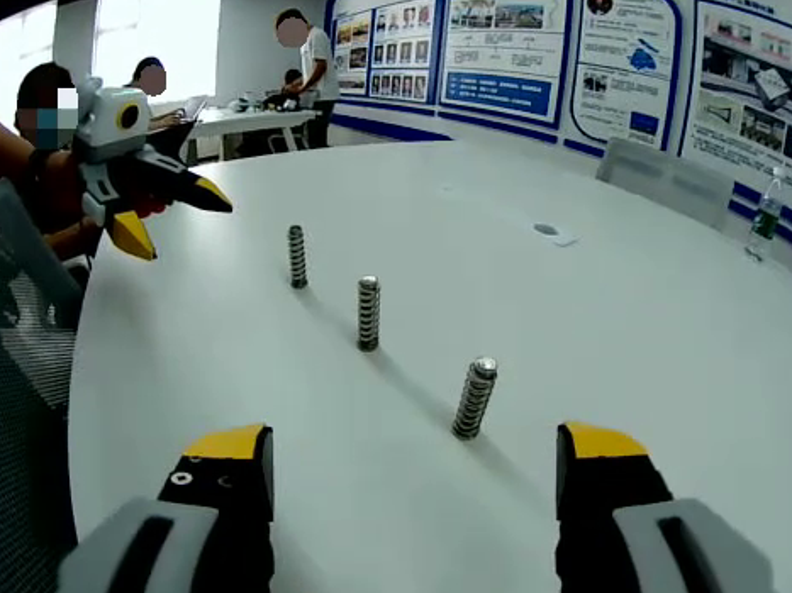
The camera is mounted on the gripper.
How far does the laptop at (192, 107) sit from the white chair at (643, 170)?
2775 mm
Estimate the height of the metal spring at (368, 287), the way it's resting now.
56 mm
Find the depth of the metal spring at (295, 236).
300 mm
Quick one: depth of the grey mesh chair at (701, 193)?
732 mm
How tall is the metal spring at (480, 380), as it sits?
58 mm
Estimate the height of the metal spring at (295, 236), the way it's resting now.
52 mm
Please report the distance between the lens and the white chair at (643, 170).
863 mm
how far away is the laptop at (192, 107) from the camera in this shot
2111 mm
